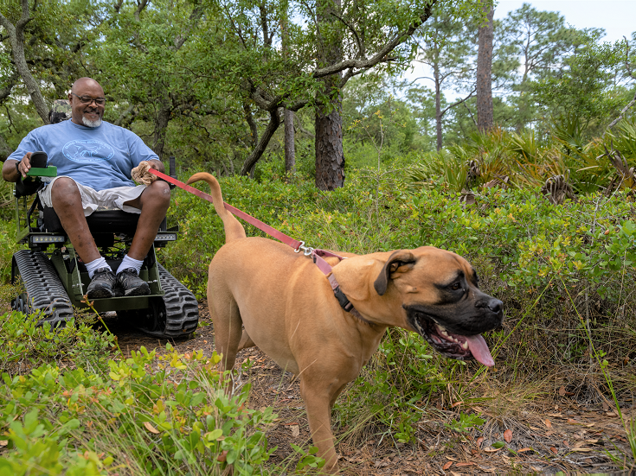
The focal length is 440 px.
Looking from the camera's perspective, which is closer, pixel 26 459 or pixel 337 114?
pixel 26 459

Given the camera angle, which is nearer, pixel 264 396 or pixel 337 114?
pixel 264 396

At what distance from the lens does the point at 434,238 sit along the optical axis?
3864 mm

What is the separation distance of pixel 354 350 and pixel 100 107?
12.9 ft

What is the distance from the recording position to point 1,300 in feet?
14.3

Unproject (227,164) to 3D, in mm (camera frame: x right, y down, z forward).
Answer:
(-5109, -4131, 24583)

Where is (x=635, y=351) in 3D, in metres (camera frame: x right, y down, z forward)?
(2.22, 0.79, 3.13)

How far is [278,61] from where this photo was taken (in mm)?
8203

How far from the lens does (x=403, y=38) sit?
7.12 m

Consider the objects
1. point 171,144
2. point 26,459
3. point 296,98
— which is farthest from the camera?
point 171,144

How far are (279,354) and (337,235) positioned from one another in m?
2.18

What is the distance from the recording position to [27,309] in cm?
388

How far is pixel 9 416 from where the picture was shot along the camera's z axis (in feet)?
5.38

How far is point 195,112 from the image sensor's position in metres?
13.6

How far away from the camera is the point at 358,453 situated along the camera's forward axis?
265 centimetres

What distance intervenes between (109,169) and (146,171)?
597mm

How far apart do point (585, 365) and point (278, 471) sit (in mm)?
2415

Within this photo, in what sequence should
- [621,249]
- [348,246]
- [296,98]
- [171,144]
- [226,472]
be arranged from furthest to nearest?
[171,144] → [296,98] → [348,246] → [621,249] → [226,472]

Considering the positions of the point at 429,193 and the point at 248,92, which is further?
the point at 248,92

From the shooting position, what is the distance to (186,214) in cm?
716

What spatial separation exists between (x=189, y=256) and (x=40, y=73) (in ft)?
46.5

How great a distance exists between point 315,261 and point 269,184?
18.5 ft

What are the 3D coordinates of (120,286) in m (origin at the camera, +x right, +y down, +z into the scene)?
(-1.84, 0.45, 4.05)
